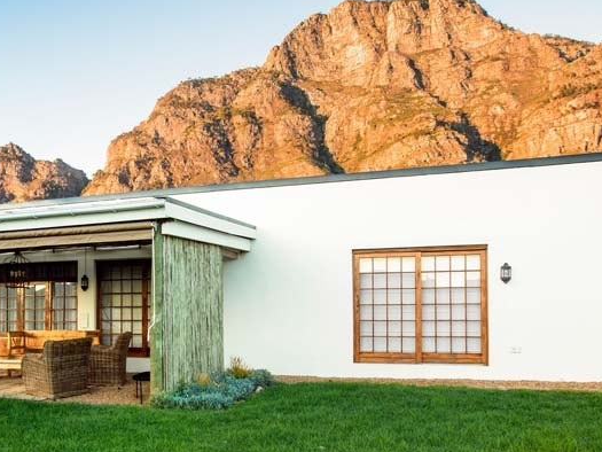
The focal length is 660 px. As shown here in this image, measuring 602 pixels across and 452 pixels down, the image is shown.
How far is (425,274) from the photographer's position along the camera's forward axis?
444 inches

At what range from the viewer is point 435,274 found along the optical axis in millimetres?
11256

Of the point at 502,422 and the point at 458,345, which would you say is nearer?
the point at 502,422

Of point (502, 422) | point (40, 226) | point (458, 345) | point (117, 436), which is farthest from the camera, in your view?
point (458, 345)

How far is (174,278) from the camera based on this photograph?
28.4ft

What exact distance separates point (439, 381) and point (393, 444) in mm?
4669

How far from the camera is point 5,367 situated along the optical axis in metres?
9.59

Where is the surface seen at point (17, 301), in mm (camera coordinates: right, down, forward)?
(-5890, 1546, 12729)

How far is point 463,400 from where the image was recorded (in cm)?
869

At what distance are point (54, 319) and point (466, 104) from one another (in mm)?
73598

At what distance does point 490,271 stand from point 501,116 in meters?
68.8

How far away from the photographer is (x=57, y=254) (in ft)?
39.9

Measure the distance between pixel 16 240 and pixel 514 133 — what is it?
2771 inches

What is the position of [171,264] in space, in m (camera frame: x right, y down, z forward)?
(-1.75, 0.51, 8.58)

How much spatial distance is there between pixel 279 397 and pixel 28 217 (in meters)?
4.29

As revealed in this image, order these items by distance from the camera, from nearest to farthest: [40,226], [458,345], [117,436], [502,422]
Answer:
[117,436] → [502,422] → [40,226] → [458,345]

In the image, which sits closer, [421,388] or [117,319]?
[421,388]

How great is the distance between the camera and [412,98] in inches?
3292

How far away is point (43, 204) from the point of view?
11.8 meters

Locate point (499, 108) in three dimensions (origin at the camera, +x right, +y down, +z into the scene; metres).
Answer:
(20.24, -12.26, 77.77)

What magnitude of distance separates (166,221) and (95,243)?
1621mm

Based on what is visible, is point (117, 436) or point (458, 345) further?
point (458, 345)

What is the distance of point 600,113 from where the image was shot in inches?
2804
